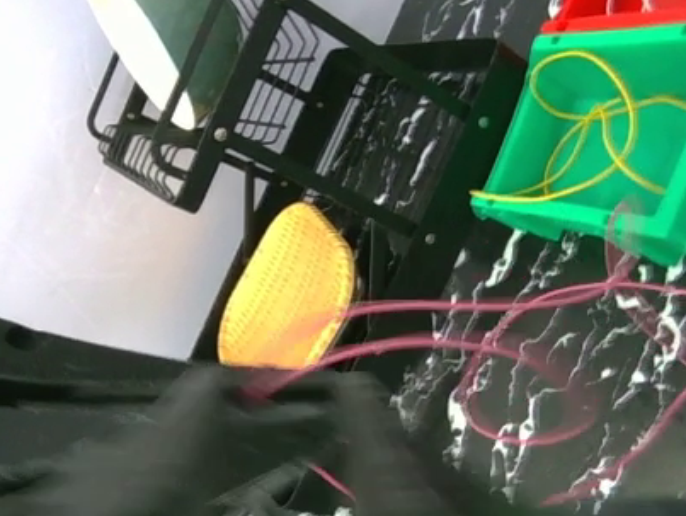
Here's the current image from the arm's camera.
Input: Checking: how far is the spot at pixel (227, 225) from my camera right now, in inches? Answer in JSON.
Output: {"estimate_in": 31.0}
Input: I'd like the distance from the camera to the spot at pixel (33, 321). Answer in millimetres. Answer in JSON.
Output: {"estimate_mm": 703}
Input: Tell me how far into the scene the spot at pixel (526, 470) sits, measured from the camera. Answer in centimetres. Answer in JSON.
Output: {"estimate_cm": 45.8}
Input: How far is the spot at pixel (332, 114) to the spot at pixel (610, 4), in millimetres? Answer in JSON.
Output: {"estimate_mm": 320}
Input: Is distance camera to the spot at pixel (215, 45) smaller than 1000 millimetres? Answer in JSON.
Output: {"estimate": true}
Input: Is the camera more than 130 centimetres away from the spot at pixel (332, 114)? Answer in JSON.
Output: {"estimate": false}
